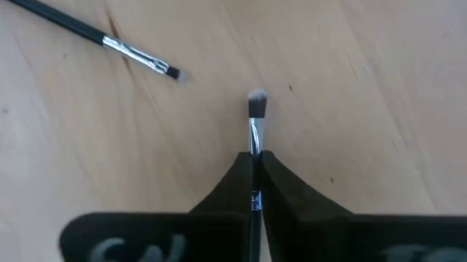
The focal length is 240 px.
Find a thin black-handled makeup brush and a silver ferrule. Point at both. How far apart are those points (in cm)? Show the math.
Thin black-handled makeup brush: at (258, 95), depth ≈ 10.9 cm
Silver ferrule: at (257, 122), depth ≈ 11.0 cm
Gap in the image plane ≈ 1.2 cm
Depth gap = 11.0 − 10.9 = 0.1 cm
Total distance = √(gap in the image plane² + depth gap²) = √(1.2² + 0.1²) = 1.2 cm
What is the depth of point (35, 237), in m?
0.114
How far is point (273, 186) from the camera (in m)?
0.078
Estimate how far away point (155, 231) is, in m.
0.034
